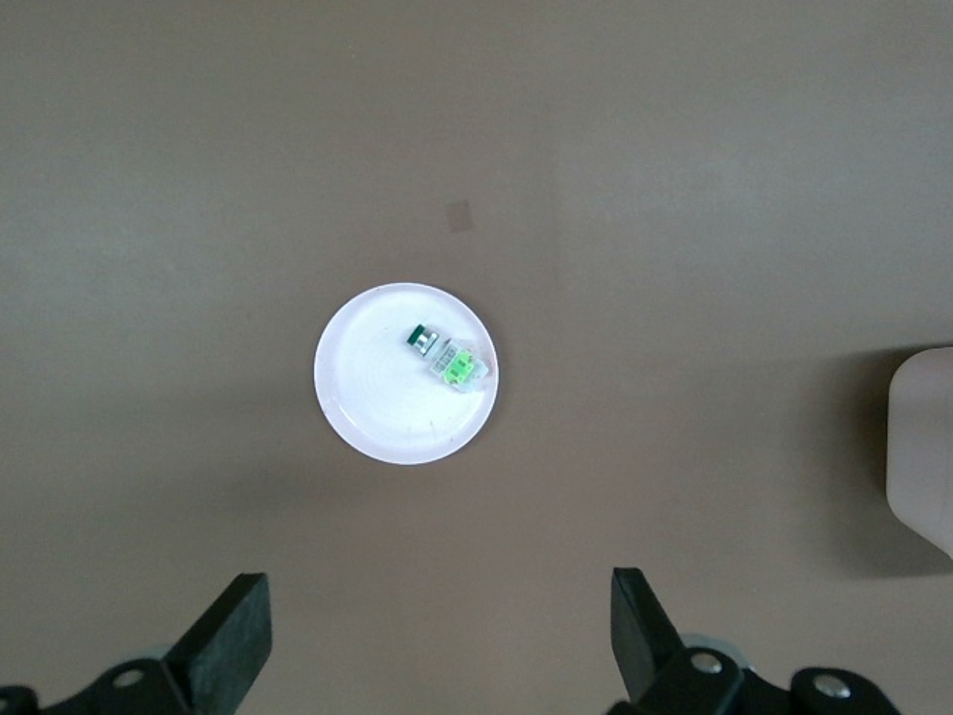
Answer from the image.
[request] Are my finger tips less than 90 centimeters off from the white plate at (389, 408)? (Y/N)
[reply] Y
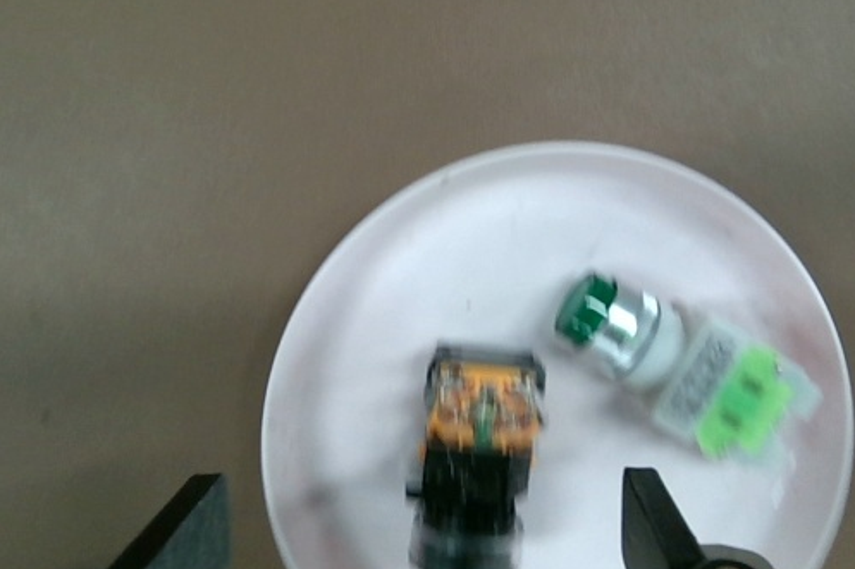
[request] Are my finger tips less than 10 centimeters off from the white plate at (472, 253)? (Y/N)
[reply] Y
